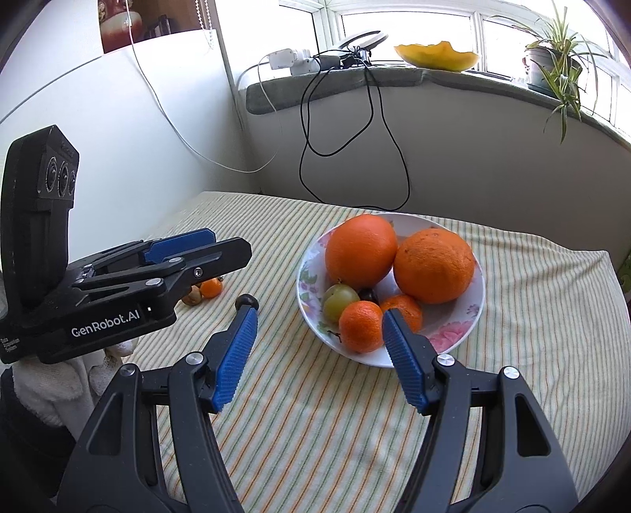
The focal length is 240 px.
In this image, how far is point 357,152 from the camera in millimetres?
502

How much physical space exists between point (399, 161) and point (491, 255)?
0.307m

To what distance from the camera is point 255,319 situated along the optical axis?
0.115 metres

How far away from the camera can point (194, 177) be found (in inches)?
19.60

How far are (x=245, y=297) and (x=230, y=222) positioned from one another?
18.3 centimetres

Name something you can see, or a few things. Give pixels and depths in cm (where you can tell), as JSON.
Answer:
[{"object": "dark fruit", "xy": [247, 301]}, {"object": "small orange fruit", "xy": [211, 287], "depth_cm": 26.6}, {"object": "flowered bowl", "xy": [453, 329], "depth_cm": 16.6}, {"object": "green fruit", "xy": [341, 301], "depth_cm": 18.8}]

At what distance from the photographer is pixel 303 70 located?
1.495ft

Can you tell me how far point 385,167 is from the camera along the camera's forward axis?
1.633 ft

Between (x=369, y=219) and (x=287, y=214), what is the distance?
6.88 inches

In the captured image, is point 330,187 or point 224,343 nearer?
point 224,343

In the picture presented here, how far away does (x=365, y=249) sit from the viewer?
20.2 cm

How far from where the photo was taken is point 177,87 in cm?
37.6

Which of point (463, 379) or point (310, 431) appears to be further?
point (310, 431)

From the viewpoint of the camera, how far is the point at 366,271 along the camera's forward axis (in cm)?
20.3

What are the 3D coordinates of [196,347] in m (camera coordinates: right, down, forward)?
(-0.126, 0.101, 0.217)

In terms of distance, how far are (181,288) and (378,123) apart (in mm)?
472

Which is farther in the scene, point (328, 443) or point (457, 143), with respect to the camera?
point (457, 143)

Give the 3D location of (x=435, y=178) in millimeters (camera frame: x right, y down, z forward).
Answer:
(252, -153, 460)
